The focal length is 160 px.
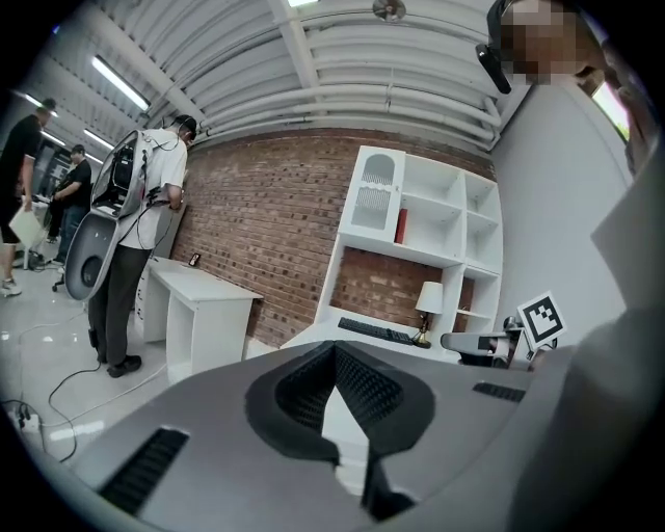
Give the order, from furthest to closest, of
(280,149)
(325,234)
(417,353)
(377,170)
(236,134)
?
(236,134) → (280,149) → (325,234) → (377,170) → (417,353)

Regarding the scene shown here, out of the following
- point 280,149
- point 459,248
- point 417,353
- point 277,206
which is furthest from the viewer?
point 280,149

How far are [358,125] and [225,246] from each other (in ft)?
5.95

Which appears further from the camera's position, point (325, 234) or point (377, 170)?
point (325, 234)

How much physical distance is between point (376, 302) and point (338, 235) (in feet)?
1.79

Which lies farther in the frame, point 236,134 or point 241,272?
point 236,134

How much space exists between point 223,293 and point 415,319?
50.45 inches

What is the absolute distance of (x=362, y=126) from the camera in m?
1.29

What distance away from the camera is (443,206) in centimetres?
78.7

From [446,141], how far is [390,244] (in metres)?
1.45

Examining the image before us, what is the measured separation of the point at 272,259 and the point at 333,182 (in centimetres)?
81.8

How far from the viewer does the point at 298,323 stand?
44.21 inches

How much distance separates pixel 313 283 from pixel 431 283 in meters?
0.79

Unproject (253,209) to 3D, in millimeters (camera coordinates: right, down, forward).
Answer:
(-751, -530, 1345)

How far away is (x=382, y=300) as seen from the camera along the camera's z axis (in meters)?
1.04

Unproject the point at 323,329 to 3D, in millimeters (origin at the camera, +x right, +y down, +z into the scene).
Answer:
(-45, 321, 746)

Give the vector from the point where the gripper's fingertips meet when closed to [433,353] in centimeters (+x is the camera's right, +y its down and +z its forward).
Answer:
(52.4, 41.3, 57.0)

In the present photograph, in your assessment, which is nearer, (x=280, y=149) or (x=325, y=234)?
(x=325, y=234)

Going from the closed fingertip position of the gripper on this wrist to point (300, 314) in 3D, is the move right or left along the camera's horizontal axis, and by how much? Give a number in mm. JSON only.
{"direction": "left", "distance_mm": 245}

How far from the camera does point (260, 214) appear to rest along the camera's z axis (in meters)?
1.32

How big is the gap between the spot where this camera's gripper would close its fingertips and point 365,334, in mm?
799

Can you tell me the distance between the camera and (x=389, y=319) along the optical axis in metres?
1.02

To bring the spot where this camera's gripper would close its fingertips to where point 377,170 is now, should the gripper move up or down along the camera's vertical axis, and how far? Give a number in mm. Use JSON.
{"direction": "up", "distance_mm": 626}

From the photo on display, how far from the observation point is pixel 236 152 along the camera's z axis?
1.56m

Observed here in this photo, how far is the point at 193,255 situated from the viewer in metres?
1.40

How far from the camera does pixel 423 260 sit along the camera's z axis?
0.89 m

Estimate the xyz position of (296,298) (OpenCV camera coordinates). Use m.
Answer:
(-0.271, 0.252, 1.151)
